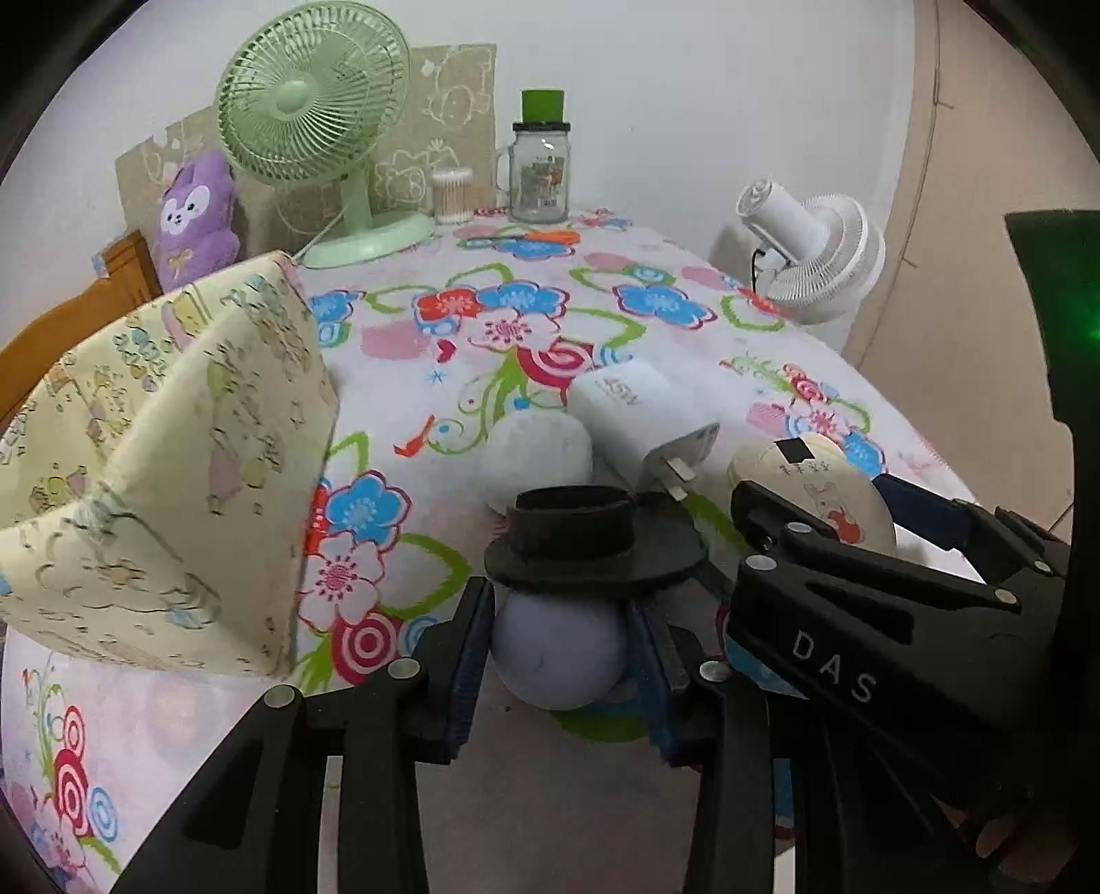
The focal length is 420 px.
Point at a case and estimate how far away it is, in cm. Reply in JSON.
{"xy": [537, 456], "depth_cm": 16.5}
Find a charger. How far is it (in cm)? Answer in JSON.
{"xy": [635, 415], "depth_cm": 17.4}
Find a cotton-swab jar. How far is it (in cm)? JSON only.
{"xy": [452, 197], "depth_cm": 45.1}
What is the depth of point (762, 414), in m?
0.219
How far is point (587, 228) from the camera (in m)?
0.455
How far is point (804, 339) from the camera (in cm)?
29.2
